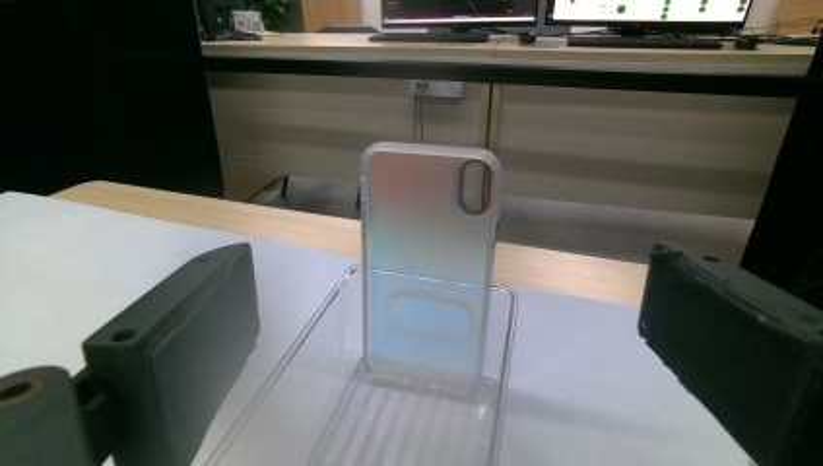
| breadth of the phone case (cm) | 7.6 |
